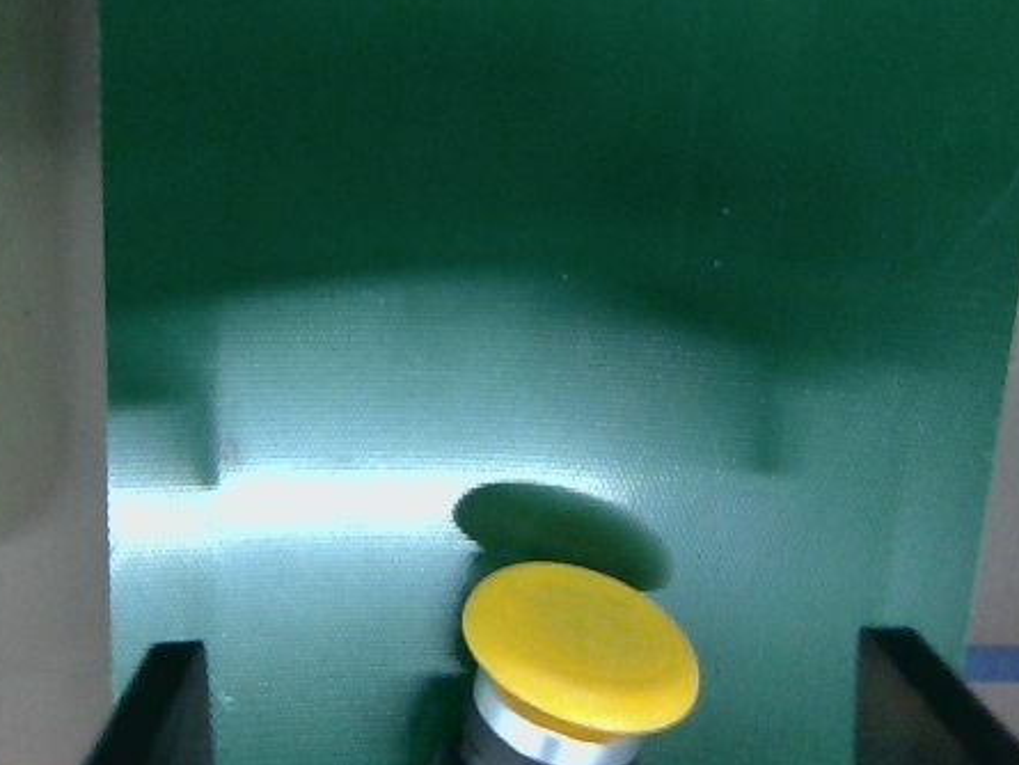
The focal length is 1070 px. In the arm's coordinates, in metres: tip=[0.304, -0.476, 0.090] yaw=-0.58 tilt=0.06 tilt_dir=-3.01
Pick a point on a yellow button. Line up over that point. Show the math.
Yellow button: at (571, 642)
Spot straight below the gripper: (524, 639)
Gap right in the picture ≈ 0.007 m
Gap up in the picture ≈ -0.002 m
Picture right, in the arm's axes = (cos(yaw), sin(yaw)) = (cos(-0.58), sin(-0.58)) = (0.836, -0.548)
Picture up, in the arm's axes = (-sin(yaw), cos(yaw)) = (0.548, 0.836)
Move = gap right · picture right + gap up · picture up = 0.007 · (0.836, -0.548) + (-0.002) · (0.548, 0.836) = (0.005, -0.006) m
Goal = tip + move = (0.304, -0.476) + (0.005, -0.006) = (0.309, -0.482) m
Length of the move = √(0.005² + (-0.006)²) = 0.008 m
Lined up to begin with (within 0.02 m)? 0.008 < 0.02, so yes
